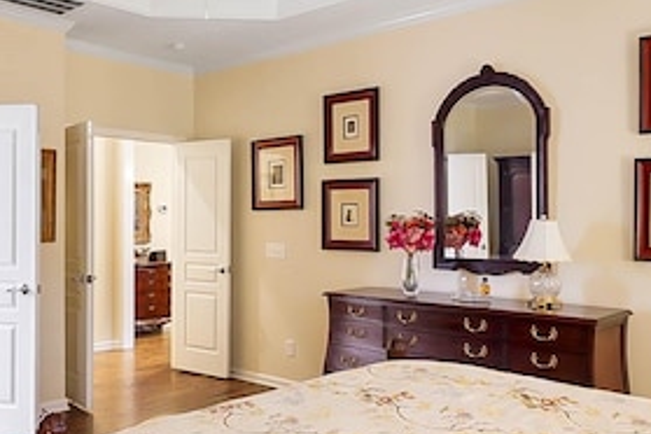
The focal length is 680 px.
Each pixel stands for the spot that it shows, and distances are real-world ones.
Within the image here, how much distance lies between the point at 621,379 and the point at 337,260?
80.6 inches

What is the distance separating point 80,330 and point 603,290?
132 inches

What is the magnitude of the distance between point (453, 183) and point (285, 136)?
4.92ft

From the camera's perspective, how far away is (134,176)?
762 centimetres

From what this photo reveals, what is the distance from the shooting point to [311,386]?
215 centimetres

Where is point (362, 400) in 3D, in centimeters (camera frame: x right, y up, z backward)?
(10, -54, -198)

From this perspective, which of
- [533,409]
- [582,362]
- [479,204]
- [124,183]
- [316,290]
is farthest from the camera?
[124,183]

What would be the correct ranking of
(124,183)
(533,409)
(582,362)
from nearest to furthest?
(533,409)
(582,362)
(124,183)

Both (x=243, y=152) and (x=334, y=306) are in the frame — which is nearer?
(x=334, y=306)

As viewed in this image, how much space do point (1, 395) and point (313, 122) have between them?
2.82 m

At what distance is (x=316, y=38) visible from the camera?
4964 millimetres

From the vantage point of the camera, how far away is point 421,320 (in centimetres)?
386

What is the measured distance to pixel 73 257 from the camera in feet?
15.6

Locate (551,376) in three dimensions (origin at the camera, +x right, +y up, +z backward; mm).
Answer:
(1094, -786, -3366)

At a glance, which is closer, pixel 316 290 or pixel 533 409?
pixel 533 409

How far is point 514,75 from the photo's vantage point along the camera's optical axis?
4041 millimetres

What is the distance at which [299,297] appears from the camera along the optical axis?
16.8 feet

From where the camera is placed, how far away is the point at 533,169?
3969 mm

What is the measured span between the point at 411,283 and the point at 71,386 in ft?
8.48

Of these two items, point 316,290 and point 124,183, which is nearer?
point 316,290

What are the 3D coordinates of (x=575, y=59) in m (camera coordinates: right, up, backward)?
(1.36, 0.86, -3.84)

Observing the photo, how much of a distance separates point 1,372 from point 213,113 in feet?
9.01

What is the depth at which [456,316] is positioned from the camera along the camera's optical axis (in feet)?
12.1
